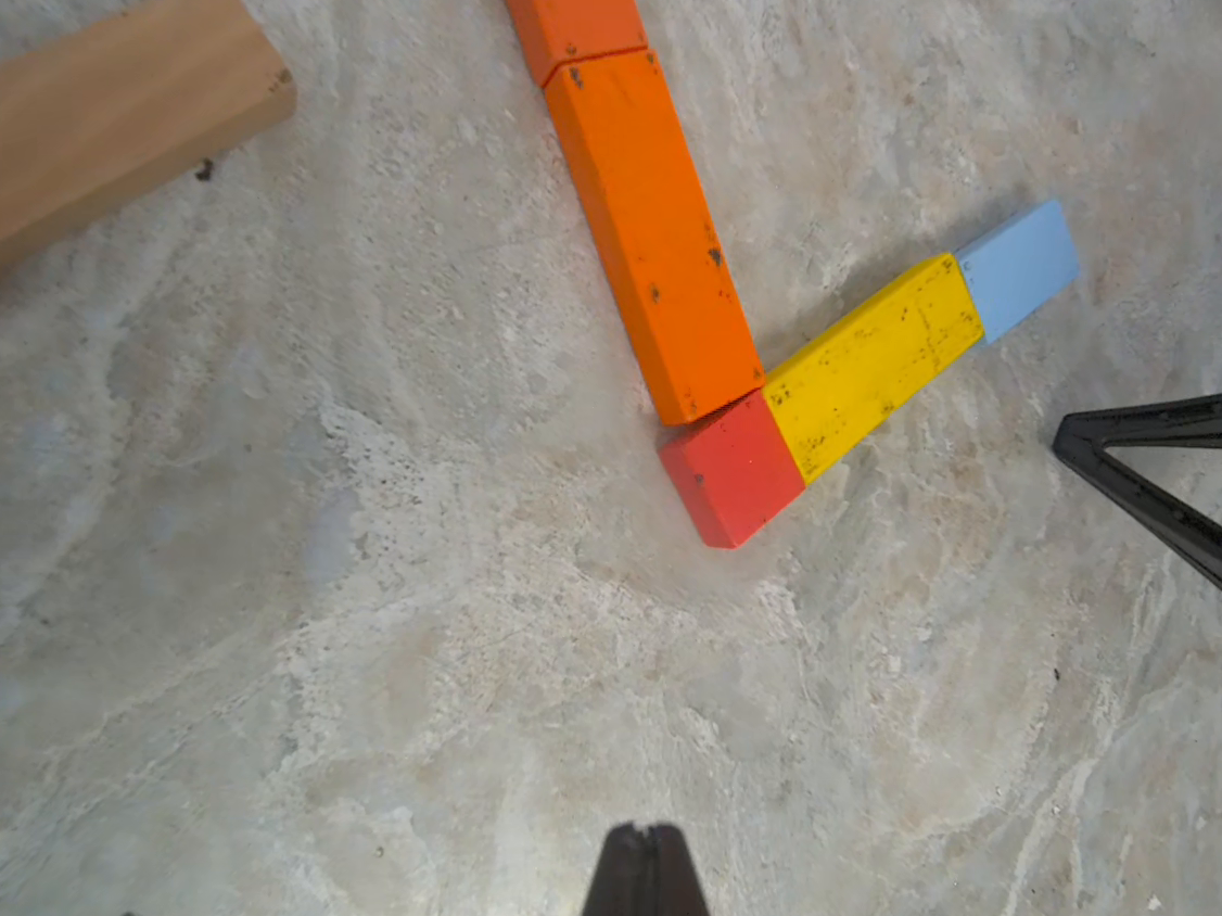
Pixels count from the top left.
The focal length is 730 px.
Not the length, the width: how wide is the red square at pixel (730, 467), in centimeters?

3.2

